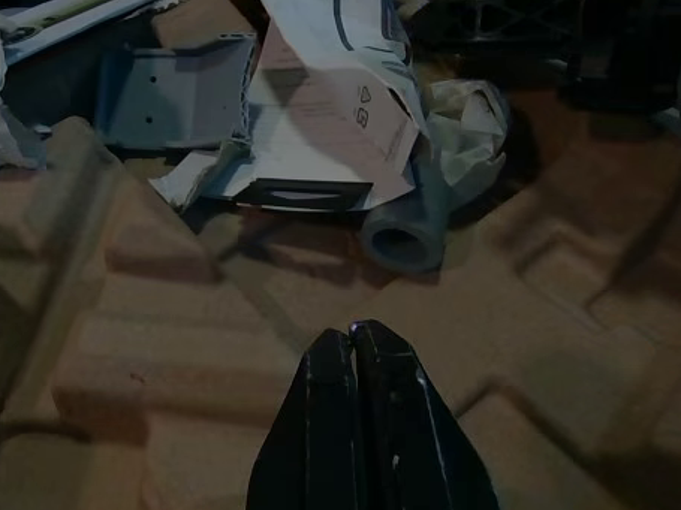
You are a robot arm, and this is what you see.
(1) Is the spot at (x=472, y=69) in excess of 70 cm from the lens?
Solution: No.
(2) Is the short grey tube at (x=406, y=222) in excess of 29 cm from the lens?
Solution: No.
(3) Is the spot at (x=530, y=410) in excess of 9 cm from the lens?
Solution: Yes.
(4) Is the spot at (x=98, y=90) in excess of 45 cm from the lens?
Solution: No.
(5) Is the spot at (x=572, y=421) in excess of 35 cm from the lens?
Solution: No.
